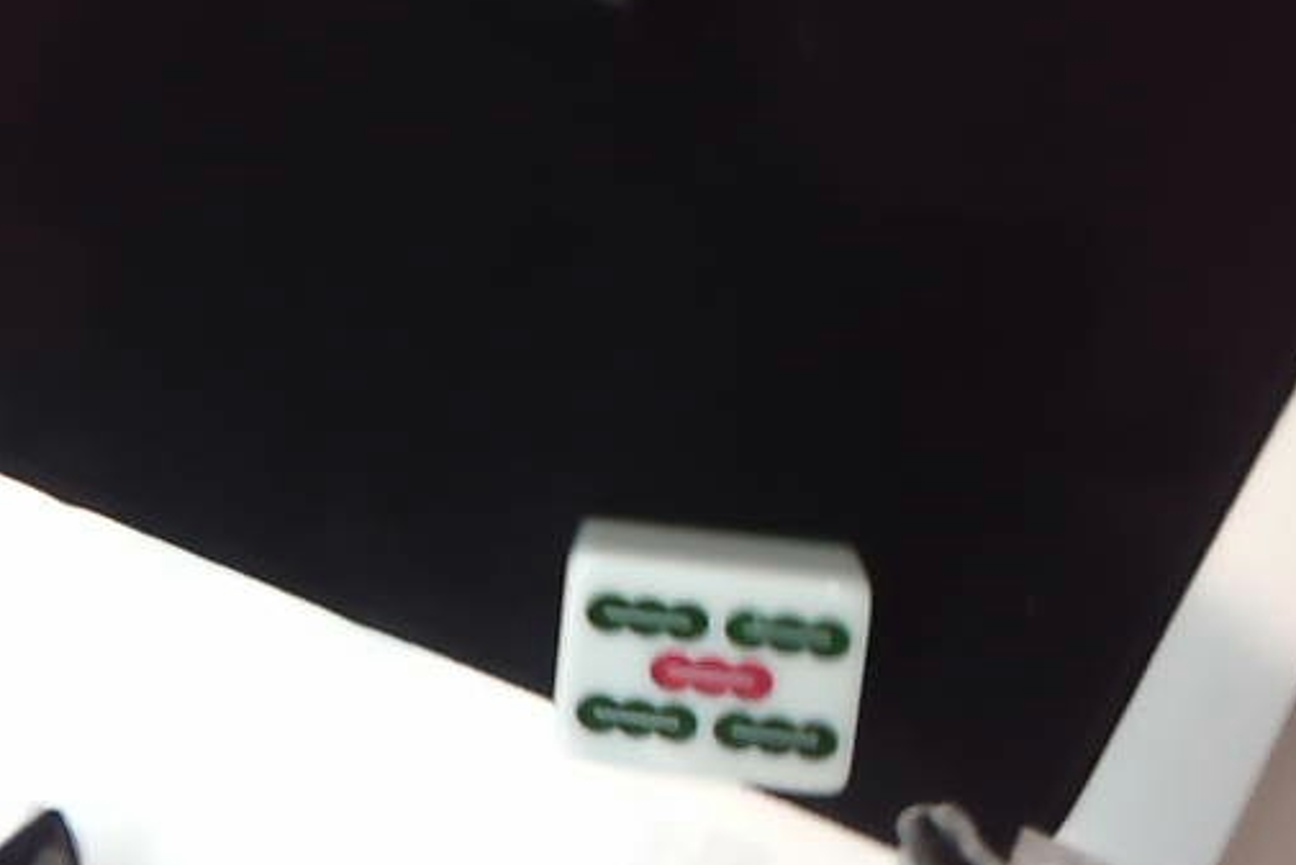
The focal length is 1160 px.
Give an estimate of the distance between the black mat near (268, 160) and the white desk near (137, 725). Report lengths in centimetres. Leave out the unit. 10.3
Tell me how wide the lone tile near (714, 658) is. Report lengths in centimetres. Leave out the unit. 4.4
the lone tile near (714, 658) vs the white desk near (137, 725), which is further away white desk
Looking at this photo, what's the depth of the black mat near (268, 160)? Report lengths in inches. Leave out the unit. 7.4
